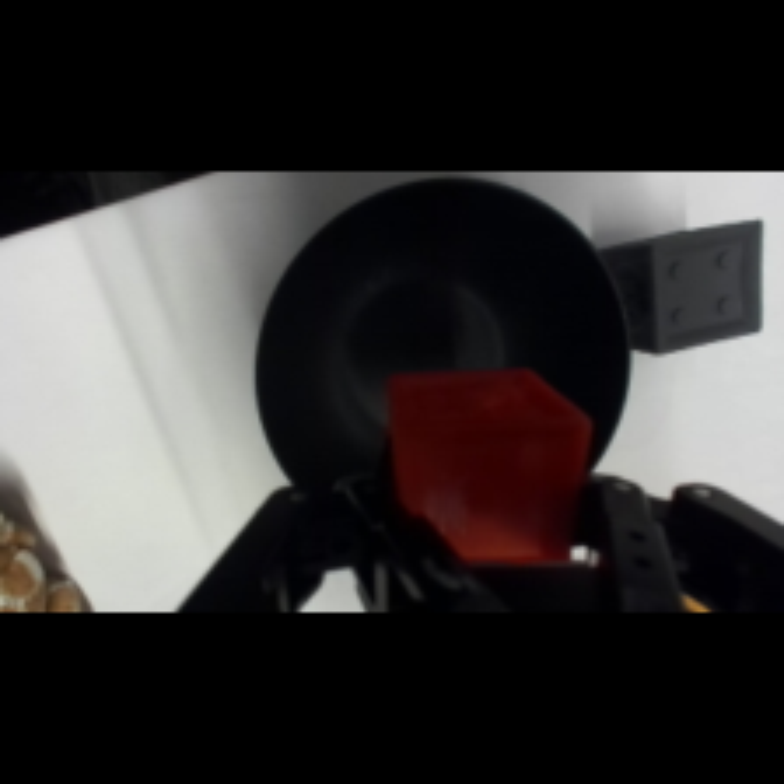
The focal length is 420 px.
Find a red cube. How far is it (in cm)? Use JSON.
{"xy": [495, 463], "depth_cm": 11.5}
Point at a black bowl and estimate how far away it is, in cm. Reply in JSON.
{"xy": [442, 274], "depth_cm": 24.8}
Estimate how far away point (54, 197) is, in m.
0.928
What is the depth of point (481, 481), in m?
0.117
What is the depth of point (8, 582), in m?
0.231
